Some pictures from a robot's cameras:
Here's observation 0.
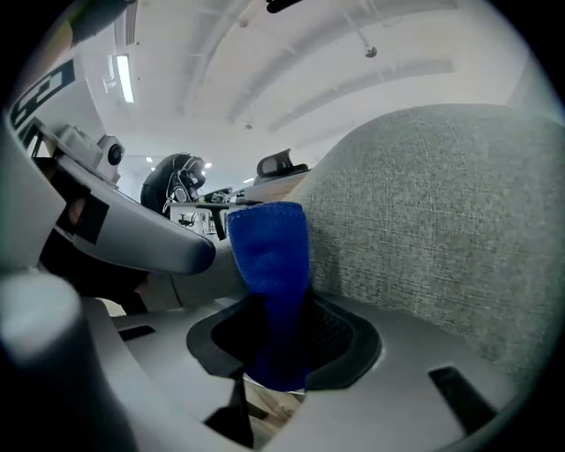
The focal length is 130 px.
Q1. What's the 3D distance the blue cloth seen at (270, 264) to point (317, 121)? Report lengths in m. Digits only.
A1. 4.66

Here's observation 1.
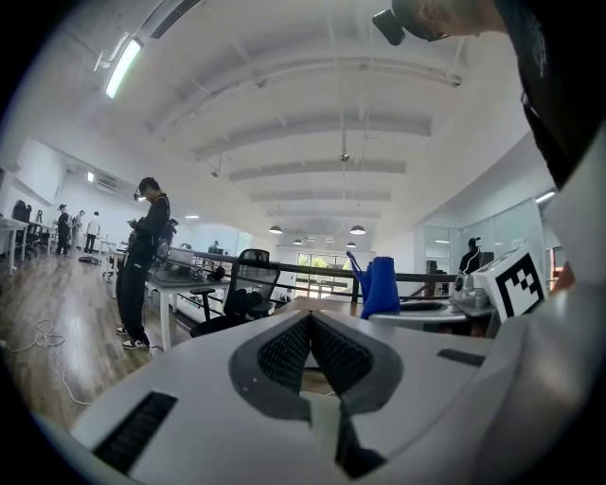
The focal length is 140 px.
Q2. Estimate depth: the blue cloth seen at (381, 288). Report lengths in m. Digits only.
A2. 0.15

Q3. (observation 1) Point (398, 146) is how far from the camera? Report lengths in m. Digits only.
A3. 2.41

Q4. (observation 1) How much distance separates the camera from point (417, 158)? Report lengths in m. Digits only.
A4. 2.41

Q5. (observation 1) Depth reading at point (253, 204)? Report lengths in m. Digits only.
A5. 5.76

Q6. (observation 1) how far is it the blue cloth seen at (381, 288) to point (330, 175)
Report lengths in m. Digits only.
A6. 4.24

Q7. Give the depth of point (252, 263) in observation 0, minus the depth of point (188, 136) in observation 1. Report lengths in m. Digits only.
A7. -2.18

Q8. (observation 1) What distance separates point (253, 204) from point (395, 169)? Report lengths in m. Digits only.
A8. 5.22

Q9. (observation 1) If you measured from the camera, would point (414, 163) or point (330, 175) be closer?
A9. point (414, 163)

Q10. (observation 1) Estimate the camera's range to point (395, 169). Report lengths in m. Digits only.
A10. 3.10

